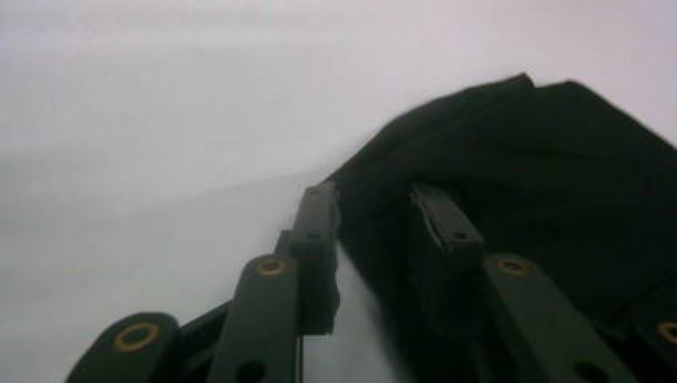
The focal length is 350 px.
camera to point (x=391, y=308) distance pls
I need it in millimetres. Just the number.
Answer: 90
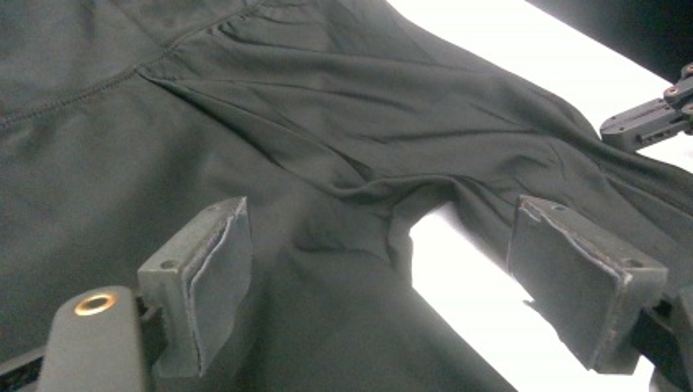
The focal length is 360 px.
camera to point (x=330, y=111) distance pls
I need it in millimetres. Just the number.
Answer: 218
